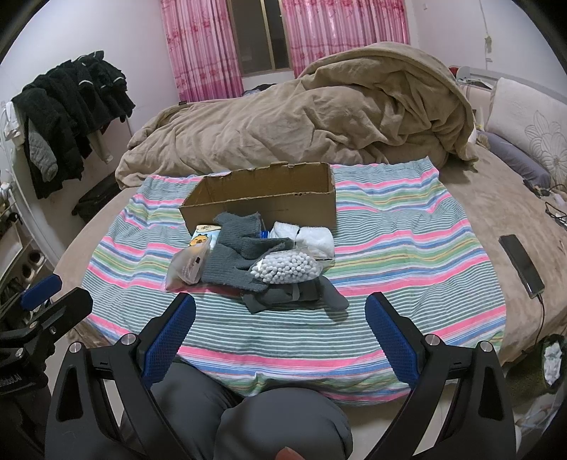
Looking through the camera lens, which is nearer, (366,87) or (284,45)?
(366,87)

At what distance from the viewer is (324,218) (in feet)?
1.052

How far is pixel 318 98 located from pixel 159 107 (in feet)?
8.512

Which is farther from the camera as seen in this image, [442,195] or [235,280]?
[442,195]

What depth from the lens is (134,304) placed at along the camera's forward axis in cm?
26.7

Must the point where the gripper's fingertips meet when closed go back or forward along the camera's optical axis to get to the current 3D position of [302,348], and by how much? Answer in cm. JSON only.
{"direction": "forward", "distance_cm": 8.9}

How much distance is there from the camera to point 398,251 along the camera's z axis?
27.7cm

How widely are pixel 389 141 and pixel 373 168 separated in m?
0.101

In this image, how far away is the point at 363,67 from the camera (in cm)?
39.0

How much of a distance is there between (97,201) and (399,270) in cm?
173.8

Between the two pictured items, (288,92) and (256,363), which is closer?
(256,363)

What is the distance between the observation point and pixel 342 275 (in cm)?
27.2

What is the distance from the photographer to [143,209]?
0.485 m

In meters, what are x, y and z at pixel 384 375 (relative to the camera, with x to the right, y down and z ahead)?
(0.110, 0.152, 0.174)

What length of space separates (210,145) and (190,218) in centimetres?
34.5

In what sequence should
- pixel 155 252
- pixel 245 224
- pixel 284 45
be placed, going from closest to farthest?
pixel 245 224 < pixel 155 252 < pixel 284 45

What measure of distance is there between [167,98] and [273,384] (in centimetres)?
316.8

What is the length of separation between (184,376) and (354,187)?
0.437 metres

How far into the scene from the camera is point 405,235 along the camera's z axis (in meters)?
0.296

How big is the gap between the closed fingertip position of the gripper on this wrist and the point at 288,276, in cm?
9.6

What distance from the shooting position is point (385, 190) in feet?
1.383

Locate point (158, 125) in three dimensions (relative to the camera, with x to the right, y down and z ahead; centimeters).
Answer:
(-50.5, -44.6, 72.9)

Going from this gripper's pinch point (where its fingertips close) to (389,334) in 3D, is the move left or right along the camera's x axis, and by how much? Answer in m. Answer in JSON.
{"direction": "right", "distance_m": 0.045}

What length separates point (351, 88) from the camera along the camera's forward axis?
455 millimetres

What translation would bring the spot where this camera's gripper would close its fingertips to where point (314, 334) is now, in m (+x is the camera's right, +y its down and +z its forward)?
(0.038, 0.079, 0.096)

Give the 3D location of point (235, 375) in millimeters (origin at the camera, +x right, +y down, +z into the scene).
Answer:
(-51, 164, 207)

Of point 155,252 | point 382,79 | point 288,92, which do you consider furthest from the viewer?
point 288,92
